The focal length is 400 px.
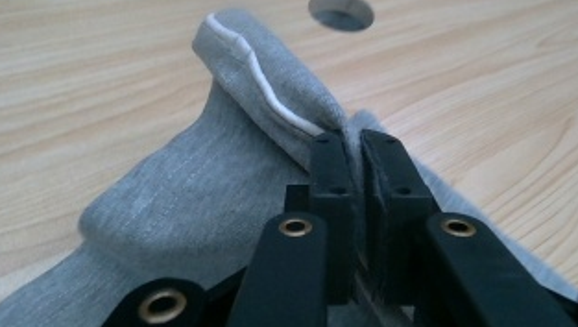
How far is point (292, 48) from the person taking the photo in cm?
26.0

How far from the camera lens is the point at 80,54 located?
0.776 ft

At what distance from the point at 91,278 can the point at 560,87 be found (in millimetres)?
307

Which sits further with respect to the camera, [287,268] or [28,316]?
[28,316]

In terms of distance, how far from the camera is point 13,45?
0.770 feet

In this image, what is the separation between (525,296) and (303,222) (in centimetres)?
3.7

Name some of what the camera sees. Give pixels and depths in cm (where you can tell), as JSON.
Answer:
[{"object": "white drawstring", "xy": [259, 78]}, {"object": "grey cloth", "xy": [200, 198], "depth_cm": 18.5}]

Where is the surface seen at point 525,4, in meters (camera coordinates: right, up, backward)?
(0.204, 0.137, -0.327)

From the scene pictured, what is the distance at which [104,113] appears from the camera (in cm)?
21.5

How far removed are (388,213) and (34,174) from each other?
17.8 cm

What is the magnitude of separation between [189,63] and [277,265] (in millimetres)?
203

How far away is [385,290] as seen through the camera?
83mm

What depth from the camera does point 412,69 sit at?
263 millimetres

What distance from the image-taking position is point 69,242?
0.578 feet

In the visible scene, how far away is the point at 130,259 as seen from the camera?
17.3 cm

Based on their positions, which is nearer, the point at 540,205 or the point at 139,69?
the point at 540,205

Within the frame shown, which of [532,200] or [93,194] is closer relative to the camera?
[93,194]

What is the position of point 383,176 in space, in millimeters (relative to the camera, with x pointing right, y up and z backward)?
(21, -3, -87)
